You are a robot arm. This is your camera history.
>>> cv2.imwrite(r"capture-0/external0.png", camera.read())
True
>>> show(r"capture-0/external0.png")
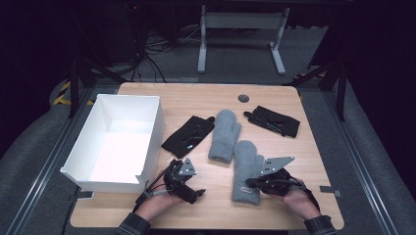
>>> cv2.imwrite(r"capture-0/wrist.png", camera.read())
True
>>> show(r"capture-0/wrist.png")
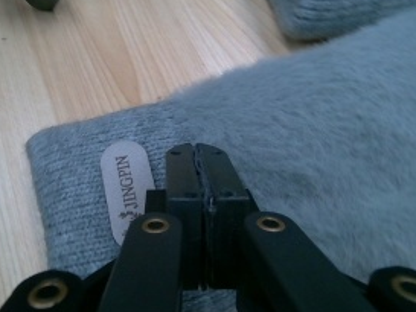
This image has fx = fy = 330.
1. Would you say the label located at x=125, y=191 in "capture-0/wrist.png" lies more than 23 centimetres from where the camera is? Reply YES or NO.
NO
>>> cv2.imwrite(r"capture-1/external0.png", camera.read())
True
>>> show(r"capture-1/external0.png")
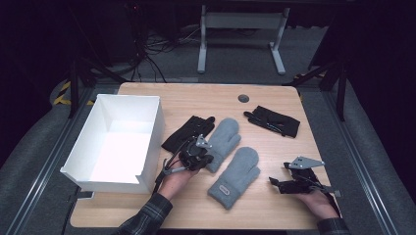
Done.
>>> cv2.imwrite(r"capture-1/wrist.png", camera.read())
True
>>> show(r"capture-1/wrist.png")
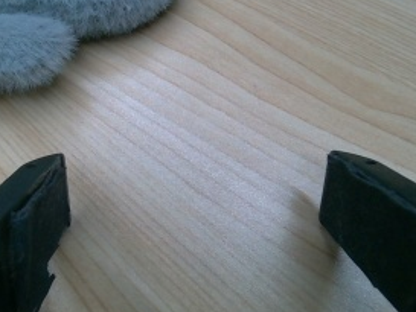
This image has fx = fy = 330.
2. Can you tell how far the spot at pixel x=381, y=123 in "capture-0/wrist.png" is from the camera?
The camera sees the spot at pixel x=381, y=123 in "capture-0/wrist.png" at a depth of 13.4 centimetres.
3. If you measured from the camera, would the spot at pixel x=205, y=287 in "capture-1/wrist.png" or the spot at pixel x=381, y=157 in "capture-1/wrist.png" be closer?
Of the spot at pixel x=205, y=287 in "capture-1/wrist.png" and the spot at pixel x=381, y=157 in "capture-1/wrist.png", the shallower in depth is the spot at pixel x=205, y=287 in "capture-1/wrist.png".
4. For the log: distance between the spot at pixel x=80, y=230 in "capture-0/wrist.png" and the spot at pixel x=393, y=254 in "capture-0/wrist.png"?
Going straight from the spot at pixel x=80, y=230 in "capture-0/wrist.png" to the spot at pixel x=393, y=254 in "capture-0/wrist.png" covers 10.3 centimetres.
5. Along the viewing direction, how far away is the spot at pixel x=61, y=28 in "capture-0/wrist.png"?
The range from the camera to the spot at pixel x=61, y=28 in "capture-0/wrist.png" is 17.5 centimetres.
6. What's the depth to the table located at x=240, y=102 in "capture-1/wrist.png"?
The range from the camera to the table located at x=240, y=102 in "capture-1/wrist.png" is 12.6 centimetres.
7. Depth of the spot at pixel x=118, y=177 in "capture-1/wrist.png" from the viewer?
The range from the camera to the spot at pixel x=118, y=177 in "capture-1/wrist.png" is 10.7 centimetres.
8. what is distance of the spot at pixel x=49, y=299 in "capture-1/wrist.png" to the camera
By my estimate, the spot at pixel x=49, y=299 in "capture-1/wrist.png" is 8.8 centimetres from the camera.
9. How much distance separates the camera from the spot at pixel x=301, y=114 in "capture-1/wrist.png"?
In camera coordinates, the spot at pixel x=301, y=114 in "capture-1/wrist.png" has a depth of 12.6 centimetres.
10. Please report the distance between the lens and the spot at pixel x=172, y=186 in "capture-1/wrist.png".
The distance from the camera to the spot at pixel x=172, y=186 in "capture-1/wrist.png" is 10.8 centimetres.
